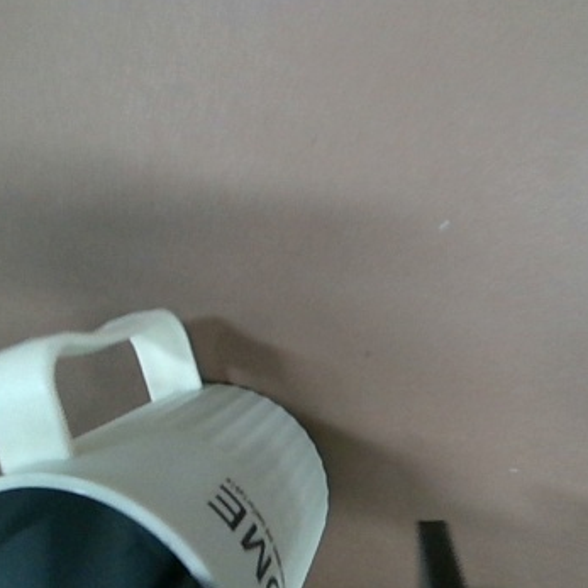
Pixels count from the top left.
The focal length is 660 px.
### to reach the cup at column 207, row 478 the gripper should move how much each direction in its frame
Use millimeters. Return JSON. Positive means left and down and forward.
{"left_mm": 26, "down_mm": -22, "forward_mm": -8}

